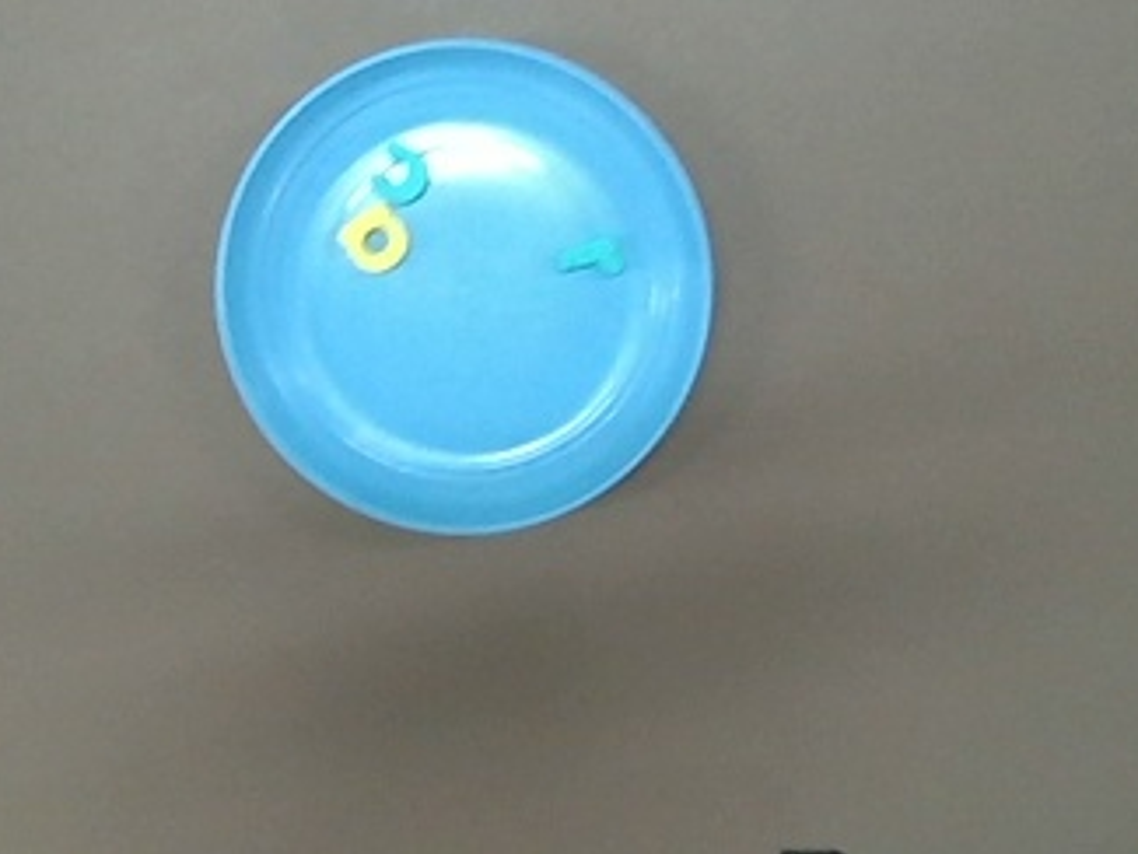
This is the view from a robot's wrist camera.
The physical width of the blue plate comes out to 20 cm.
